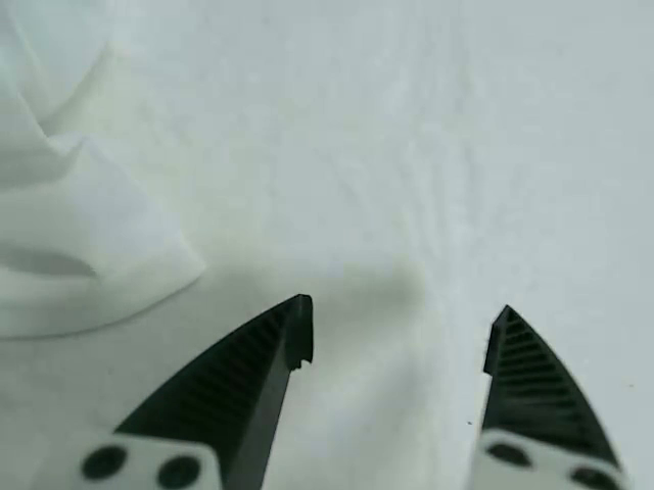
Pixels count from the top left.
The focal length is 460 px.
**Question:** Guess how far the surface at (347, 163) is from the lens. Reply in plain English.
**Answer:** In camera coordinates, the surface at (347, 163) has a depth of 15.4 cm.

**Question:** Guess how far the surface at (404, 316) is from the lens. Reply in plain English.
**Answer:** In camera coordinates, the surface at (404, 316) has a depth of 15.1 cm.

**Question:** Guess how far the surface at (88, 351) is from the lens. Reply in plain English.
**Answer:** In camera coordinates, the surface at (88, 351) has a depth of 14.1 cm.

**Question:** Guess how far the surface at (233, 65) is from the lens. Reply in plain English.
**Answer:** In camera coordinates, the surface at (233, 65) has a depth of 15.4 cm.

